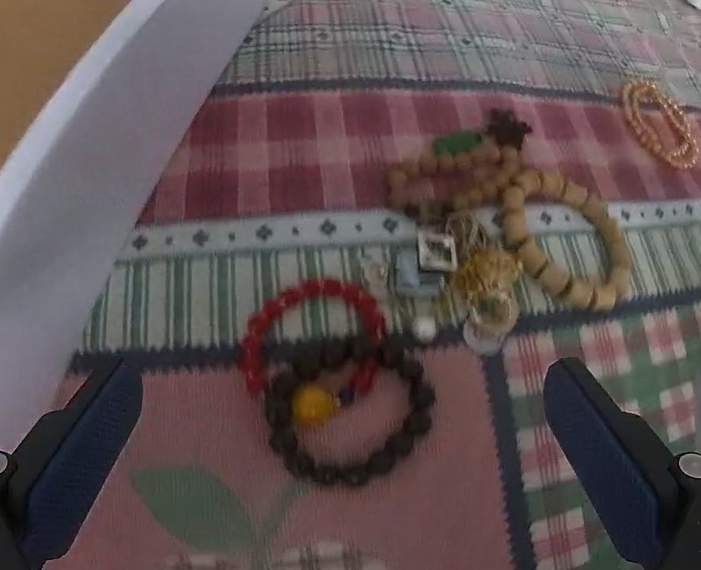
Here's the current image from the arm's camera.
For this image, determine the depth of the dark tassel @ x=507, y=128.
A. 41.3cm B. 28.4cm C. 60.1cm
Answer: B
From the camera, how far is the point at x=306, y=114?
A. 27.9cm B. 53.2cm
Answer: A
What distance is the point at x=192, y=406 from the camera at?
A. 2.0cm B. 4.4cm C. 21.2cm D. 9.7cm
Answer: C
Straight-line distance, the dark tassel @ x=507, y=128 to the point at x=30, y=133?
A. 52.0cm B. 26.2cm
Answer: B
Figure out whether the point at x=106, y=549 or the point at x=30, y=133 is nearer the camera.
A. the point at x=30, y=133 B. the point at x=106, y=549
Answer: A
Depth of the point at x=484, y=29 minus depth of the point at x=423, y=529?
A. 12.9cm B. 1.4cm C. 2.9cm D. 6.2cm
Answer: A
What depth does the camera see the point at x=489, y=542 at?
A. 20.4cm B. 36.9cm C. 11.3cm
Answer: A
